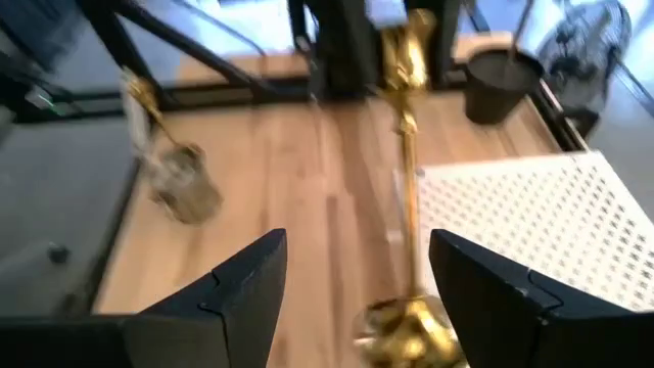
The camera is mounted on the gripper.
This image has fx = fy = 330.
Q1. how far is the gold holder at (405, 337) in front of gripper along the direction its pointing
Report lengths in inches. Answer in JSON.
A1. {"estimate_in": 1.3}

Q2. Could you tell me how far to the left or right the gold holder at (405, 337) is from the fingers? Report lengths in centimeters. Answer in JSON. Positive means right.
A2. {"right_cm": 2.6}

